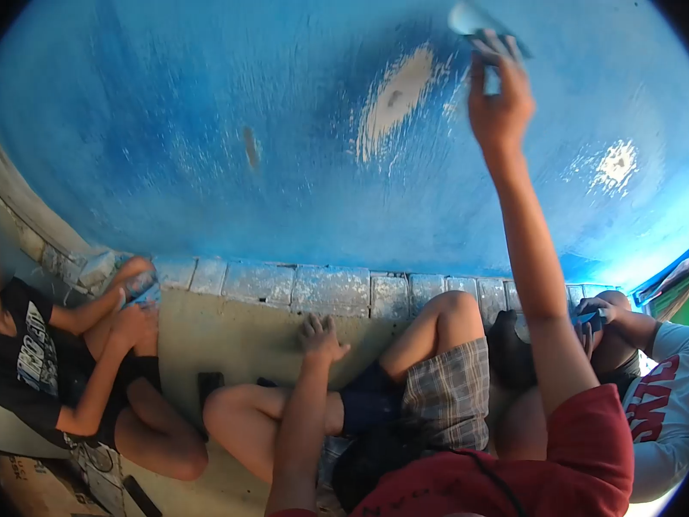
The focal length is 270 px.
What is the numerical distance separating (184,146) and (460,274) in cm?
76.5

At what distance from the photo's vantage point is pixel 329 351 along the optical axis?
19.78 inches

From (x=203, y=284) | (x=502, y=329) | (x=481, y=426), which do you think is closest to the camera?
(x=481, y=426)

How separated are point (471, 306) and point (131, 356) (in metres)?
0.922

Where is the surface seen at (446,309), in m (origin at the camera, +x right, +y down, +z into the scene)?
(0.234, 0.116, 0.567)

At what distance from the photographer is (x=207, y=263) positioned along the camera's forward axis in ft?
2.448

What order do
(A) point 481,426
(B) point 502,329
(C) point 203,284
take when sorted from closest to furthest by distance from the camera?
1. (A) point 481,426
2. (B) point 502,329
3. (C) point 203,284

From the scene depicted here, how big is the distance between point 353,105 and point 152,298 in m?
0.590

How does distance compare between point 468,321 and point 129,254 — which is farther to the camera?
point 129,254

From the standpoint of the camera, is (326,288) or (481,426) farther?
(326,288)

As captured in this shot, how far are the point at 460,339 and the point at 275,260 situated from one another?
0.540 m

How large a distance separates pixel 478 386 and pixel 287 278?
564mm

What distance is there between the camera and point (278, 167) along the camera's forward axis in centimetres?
43.8

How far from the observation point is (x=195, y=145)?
386 mm

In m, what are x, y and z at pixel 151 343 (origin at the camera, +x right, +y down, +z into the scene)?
(-0.532, 0.234, 0.559)

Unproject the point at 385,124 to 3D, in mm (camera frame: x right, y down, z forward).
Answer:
(60, -195, 346)

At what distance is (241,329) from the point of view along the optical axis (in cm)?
63.4

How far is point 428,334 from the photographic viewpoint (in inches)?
21.62

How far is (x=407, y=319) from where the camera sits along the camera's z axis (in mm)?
683

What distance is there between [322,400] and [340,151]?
0.425 m

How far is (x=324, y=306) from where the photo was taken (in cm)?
69.8

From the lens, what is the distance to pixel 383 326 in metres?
0.668

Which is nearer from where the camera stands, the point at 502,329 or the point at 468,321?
the point at 468,321
